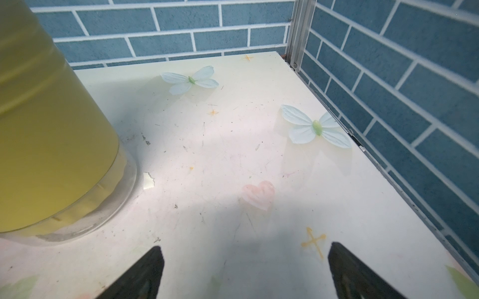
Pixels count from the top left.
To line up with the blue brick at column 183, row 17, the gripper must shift left.
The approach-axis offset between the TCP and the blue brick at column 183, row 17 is 34.1 centimetres.
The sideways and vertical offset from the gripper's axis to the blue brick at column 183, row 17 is 11.5 centimetres left and 16.4 centimetres up.
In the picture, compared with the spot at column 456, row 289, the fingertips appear higher.
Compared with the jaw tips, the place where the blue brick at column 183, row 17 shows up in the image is higher.
